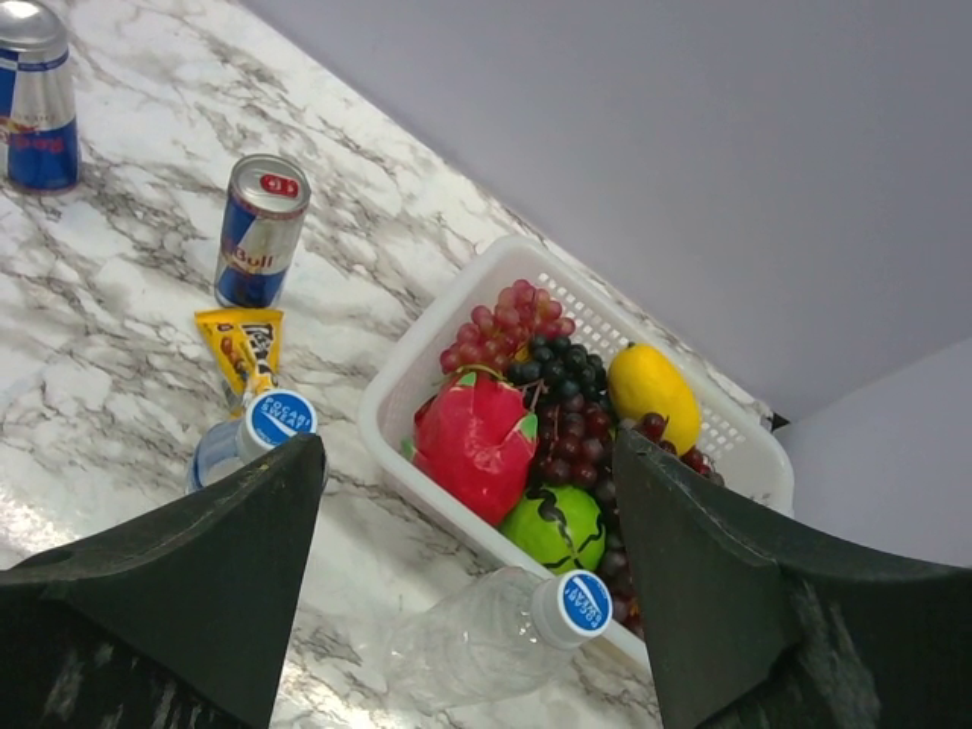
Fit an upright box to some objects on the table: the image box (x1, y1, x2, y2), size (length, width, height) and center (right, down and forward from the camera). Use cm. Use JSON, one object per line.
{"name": "clear plastic bottle", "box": [384, 566, 612, 712], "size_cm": [5.3, 4.4, 21.2], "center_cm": [-1.3, 16.1, 33.7]}
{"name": "blue silver drink can", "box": [214, 155, 310, 308], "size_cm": [5.0, 4.9, 13.3], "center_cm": [-17.3, -8.6, 44.8]}

